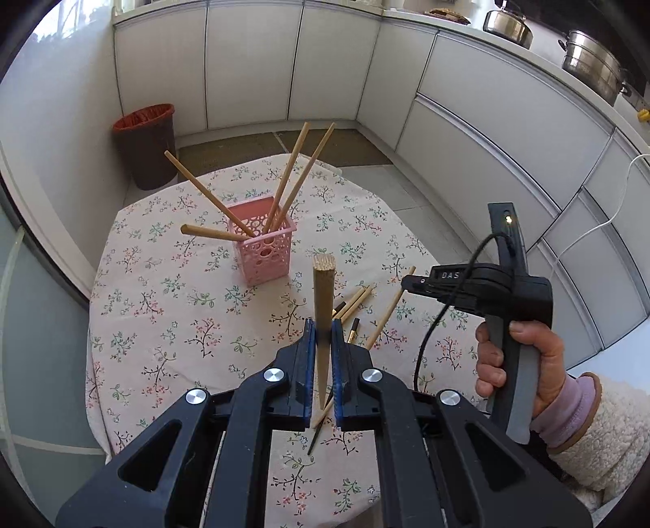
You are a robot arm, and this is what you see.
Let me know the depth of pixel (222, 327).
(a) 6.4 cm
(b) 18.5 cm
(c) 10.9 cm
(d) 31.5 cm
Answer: (d)
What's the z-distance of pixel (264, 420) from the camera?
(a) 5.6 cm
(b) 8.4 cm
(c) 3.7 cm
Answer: (a)
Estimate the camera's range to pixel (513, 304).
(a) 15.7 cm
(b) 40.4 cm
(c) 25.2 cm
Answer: (a)
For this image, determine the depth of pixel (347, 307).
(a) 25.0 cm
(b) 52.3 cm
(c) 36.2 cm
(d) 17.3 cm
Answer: (c)
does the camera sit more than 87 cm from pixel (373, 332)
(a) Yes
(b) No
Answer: (b)
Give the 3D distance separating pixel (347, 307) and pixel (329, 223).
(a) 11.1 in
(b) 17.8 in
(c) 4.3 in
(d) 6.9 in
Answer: (d)
